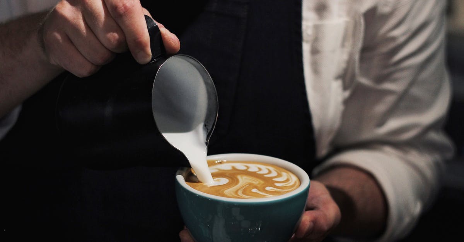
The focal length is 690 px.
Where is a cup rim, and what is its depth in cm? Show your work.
Location: (251, 158)
Edge pixels: (176, 177), (308, 176)
Size in the image = √((308 − 176)² + (177 − 176)²) = 132 px
Physical size ≈ 10.9 cm
Distance = focal length × physical size / size in the image = 690 × 10.9 / 132 = 57.0 cm
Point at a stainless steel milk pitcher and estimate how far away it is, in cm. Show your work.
Location: (135, 109)
Edge pixels: (60, 132), (213, 84)
Size in the image = √((213 − 60)² + (132 − 84)²) = 160 px
Physical size ≈ 12.0 cm
Distance = focal length × physical size / size in the image = 690 × 12.0 / 160 = 51.8 cm
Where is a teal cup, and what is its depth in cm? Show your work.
Location: (242, 211)
Edge pixels: (180, 211), (304, 205)
Size in the image = √((304 − 180)² + (211 − 205)²) = 124 px
Physical size ≈ 9.1 cm
Distance = focal length × physical size / size in the image = 690 × 9.1 / 124 = 50.6 cm
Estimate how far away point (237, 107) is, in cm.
67.7
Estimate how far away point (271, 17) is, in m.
0.68
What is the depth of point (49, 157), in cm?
63.5
